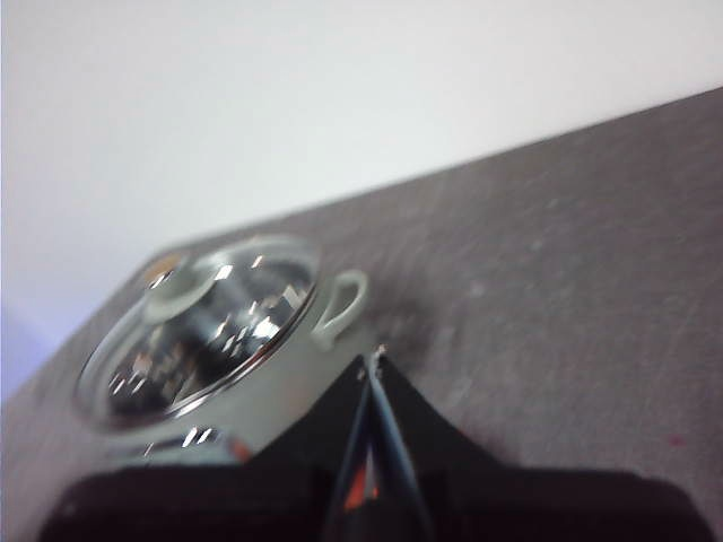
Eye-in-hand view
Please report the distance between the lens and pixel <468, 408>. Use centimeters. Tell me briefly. 42.2 cm, roughly.
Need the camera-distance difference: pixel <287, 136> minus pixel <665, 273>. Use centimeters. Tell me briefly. by 44.5 cm
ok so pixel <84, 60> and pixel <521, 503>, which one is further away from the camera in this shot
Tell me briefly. Probably pixel <84, 60>.
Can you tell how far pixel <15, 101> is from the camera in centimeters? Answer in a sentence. It's roughly 98.0 cm from the lens.
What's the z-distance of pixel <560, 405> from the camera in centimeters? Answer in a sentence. The camera is 38.7 cm from pixel <560, 405>.
